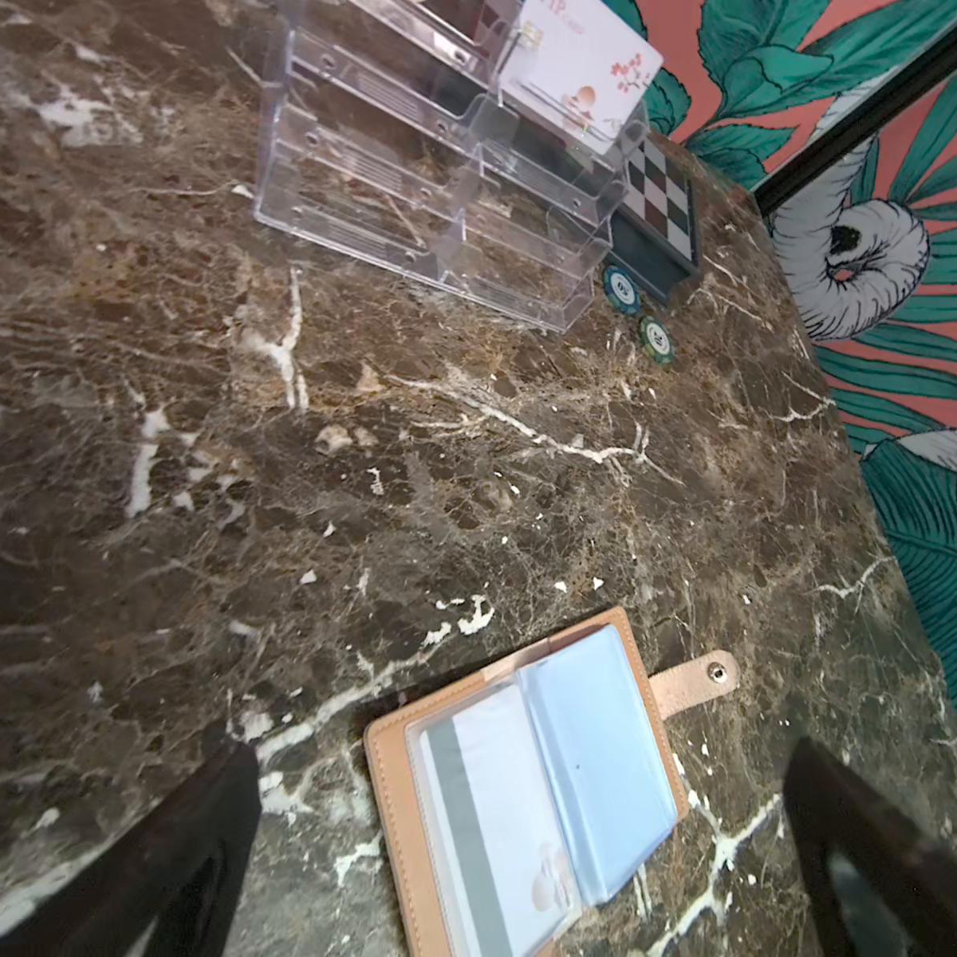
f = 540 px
What left/right and up/down correction puts the white credit card at (x=581, y=68) dead ahead of the jaws?
A. left by 4 centimeters / down by 14 centimeters
B. left by 4 centimeters / up by 14 centimeters
C. right by 4 centimeters / up by 14 centimeters
D. right by 4 centimeters / down by 14 centimeters
C.
What's the distance from my viewpoint to the white credit card at (x=581, y=68)?
A. 31 centimeters
B. 64 centimeters
C. 132 centimeters
D. 15 centimeters
A.
